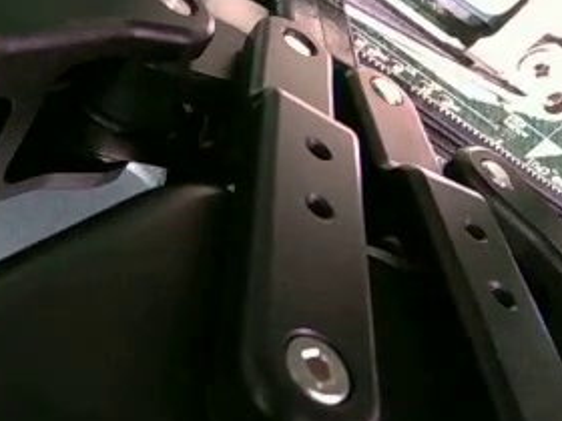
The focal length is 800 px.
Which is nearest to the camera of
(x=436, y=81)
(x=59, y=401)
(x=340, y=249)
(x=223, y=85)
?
(x=59, y=401)

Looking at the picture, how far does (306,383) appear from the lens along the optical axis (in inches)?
2.78

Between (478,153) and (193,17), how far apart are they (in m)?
0.05

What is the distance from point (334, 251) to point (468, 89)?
0.09 meters

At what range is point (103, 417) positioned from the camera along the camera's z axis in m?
0.07

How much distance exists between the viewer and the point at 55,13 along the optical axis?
9.7cm

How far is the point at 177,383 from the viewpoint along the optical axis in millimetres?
73

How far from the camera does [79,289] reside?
75 mm

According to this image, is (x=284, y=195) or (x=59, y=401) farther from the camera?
(x=284, y=195)

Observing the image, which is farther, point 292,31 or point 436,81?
point 436,81

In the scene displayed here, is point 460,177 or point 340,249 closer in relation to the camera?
point 340,249

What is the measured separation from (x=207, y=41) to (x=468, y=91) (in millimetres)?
71

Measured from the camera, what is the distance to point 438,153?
0.575 feet

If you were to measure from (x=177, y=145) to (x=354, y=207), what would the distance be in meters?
0.04

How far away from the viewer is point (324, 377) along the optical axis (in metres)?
0.07

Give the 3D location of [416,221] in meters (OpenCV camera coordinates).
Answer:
(0.018, 0.001, 0.108)

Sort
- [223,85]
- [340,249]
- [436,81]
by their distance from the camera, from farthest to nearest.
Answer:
[436,81]
[223,85]
[340,249]

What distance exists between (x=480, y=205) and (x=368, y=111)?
0.02 meters

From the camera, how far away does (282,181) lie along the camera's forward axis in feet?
0.30

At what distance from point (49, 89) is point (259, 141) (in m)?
0.03

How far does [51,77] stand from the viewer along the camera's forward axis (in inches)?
3.91

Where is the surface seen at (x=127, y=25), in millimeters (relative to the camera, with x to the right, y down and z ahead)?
(-21, -25, 105)

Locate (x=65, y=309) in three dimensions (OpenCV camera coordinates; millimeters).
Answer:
(-20, 9, 73)
